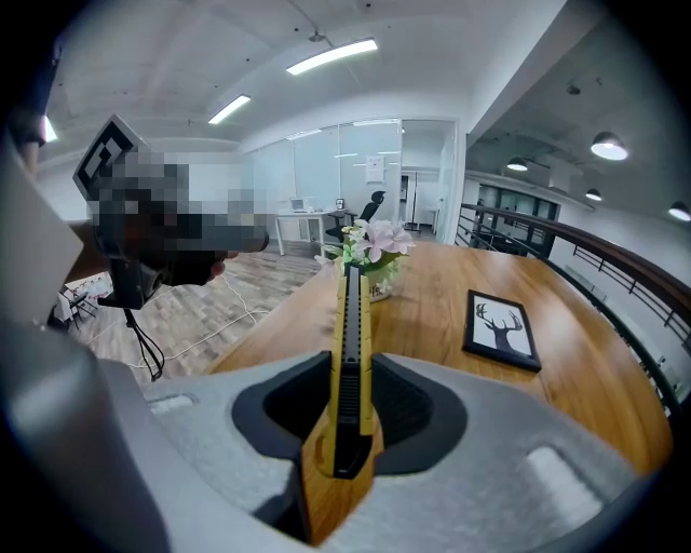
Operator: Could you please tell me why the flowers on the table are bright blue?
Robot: The flowers are actually pale pink or lilac, not bright blue.
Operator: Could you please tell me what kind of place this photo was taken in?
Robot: It appears to be an indoor office space with glass partitions and ceiling lights.
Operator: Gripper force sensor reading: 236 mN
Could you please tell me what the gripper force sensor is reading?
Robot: 236 mN
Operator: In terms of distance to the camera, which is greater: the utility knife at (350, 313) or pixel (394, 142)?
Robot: My answer is pixel (394, 142).
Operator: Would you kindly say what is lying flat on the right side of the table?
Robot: A framed deer picture
